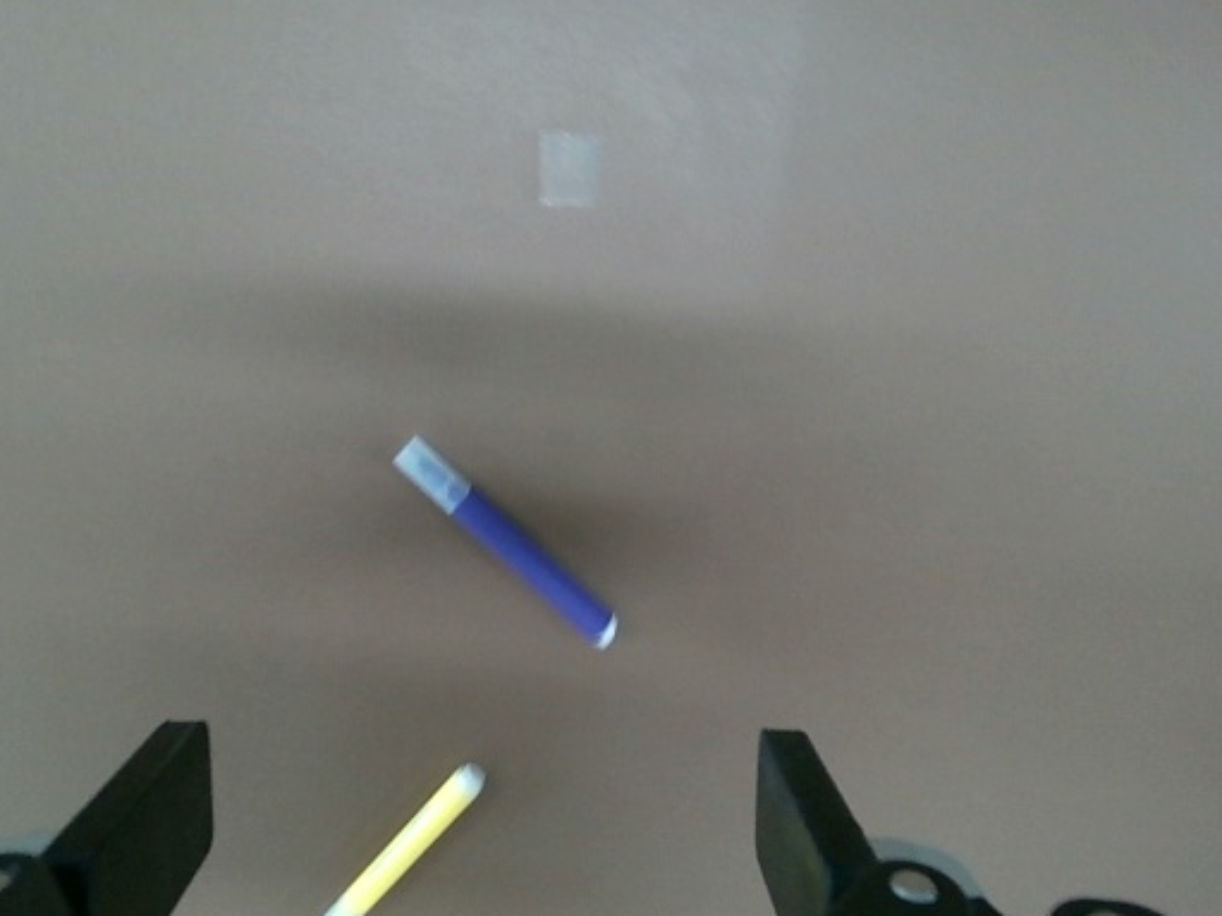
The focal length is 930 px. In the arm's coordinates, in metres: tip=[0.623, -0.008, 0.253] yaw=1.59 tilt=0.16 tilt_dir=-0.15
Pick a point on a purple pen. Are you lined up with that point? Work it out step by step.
Purple pen: pixel (505, 544)
Where the gripper would land: (537, 393)
Error right in the image ≈ -0.016 m
Error up in the image ≈ -0.071 m
Image right, in the arm's axes = (cos(yaw), sin(yaw)) = (cos(1.59), sin(1.59)) = (-0.019, 1.000)
Image up, in the arm's axes = (-sin(yaw), cos(yaw)) = (-1.000, -0.019)
Move = error right × image right + error up × image up = -0.016 × (-0.019, 1.000) + (-0.071) × (-1.000, -0.019) = (0.071, -0.015) m
New position = tip + move = (0.623, -0.008) + (0.071, -0.015) = (0.694, -0.023) m
Length of the move = √(0.071² + (-0.015)²) = 0.073 m
Lined up (within 0.02 m)? 0.073 ≥ 0.02, so no
